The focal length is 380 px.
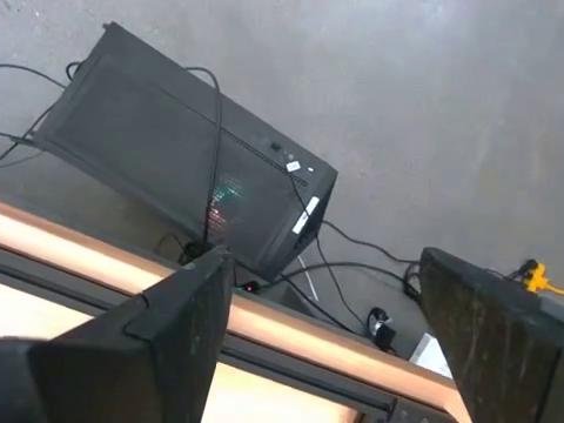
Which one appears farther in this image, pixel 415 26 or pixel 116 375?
pixel 415 26

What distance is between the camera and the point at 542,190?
1.261m

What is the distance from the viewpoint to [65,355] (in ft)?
0.136

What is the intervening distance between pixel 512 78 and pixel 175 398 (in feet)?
4.939

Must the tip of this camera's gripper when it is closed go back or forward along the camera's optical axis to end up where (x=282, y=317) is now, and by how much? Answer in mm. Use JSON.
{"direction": "forward", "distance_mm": 196}

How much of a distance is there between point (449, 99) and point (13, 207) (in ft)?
4.063

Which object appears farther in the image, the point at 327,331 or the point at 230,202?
the point at 230,202

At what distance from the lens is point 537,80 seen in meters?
1.268

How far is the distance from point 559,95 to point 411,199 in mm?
667

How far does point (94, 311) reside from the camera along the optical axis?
0.283 m

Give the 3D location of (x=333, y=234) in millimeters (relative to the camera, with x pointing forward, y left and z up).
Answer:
(1138, -154, -68)

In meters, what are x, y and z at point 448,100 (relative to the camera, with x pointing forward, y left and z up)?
(1.213, -0.538, 0.359)

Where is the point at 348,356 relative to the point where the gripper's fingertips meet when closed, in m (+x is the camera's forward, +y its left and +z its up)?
(0.202, -0.042, -0.101)

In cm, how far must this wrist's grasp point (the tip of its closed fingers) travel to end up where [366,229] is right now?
108.1

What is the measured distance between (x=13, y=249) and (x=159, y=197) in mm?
352

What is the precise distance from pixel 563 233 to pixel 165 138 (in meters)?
1.340

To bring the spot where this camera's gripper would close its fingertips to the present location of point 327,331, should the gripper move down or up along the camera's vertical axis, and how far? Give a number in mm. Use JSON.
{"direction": "down", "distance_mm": 83}

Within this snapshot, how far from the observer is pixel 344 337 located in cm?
32.5

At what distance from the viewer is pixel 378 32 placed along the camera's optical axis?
118.1cm

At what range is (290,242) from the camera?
65.3cm

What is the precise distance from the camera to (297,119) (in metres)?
1.135

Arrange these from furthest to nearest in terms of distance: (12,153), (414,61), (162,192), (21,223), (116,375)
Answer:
(414,61) > (12,153) > (162,192) > (21,223) > (116,375)

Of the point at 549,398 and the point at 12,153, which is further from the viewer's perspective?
the point at 12,153

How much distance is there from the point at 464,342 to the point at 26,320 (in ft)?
0.998

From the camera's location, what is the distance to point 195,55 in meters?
1.091

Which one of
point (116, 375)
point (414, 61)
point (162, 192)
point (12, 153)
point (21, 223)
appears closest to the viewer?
point (116, 375)

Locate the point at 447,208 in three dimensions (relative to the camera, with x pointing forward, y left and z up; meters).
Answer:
(1.205, -0.530, 0.010)
